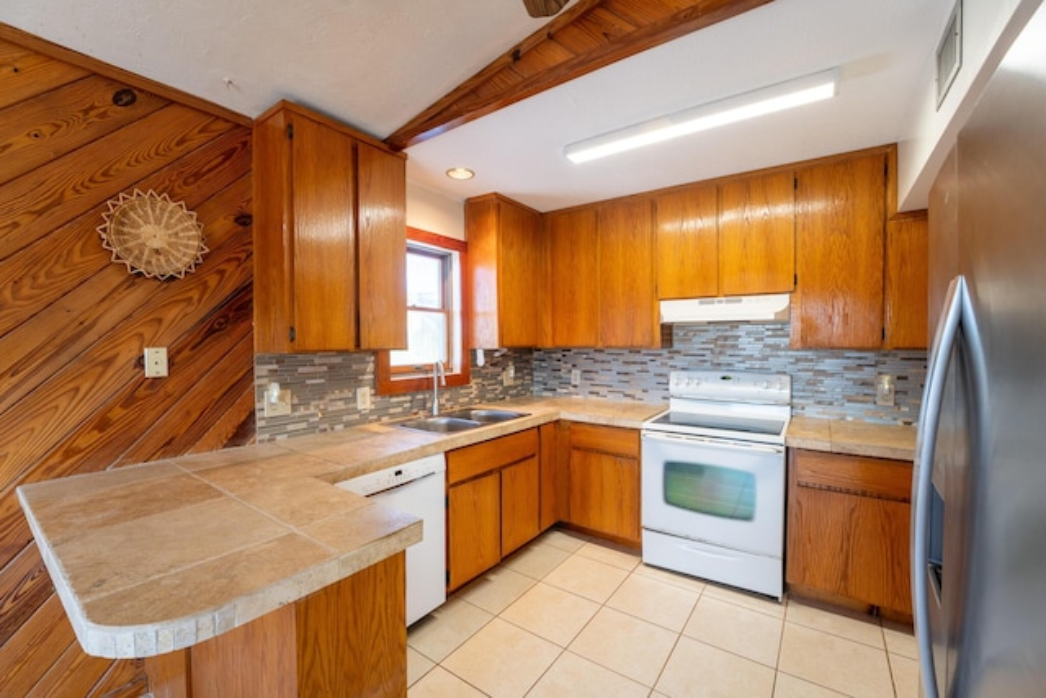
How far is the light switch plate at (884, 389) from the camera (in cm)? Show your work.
Endpoints: (885, 373), (885, 406)
Actual size ≈ 18.0 cm
Size in the image = 406 - 373 = 33 px
Focal length ≈ 430 px
Depth = focal length · actual size / size in the image = 430 · 18.0 / 33 = 234.5 cm
